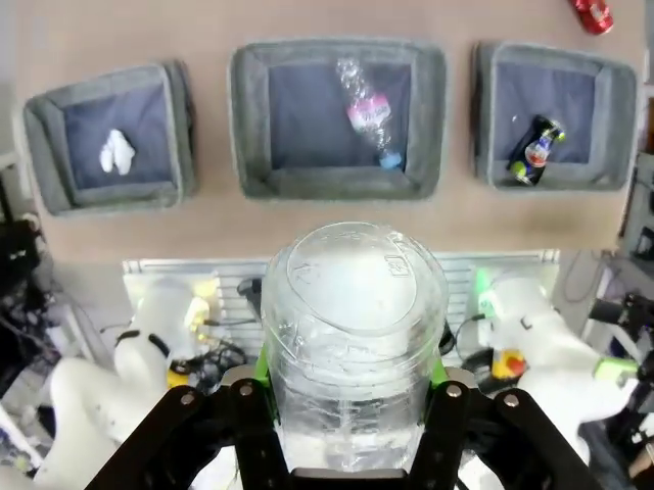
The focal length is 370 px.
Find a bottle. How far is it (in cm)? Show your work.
Position in the image: (369, 111)
Edges: (349, 118), (389, 108)
Size in the image = √((389 - 349)² + (118 - 108)²) = 41 px
Actual size ≈ 5.7 cm
Depth = focal length · actual size / size in the image = 370 · 5.7 / 41 = 51.4 cm
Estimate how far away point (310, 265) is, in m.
0.11
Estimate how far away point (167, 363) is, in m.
0.67
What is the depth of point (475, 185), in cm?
57.5
